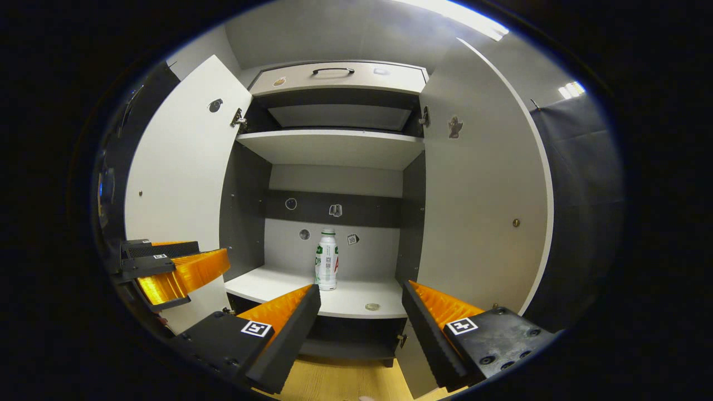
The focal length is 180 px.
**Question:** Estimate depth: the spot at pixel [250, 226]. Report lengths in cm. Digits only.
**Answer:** 50.4

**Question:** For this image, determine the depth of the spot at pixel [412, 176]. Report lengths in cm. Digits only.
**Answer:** 49.9

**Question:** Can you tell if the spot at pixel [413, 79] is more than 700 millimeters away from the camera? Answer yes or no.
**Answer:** no

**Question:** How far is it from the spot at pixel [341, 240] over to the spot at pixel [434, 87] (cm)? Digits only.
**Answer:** 58.4

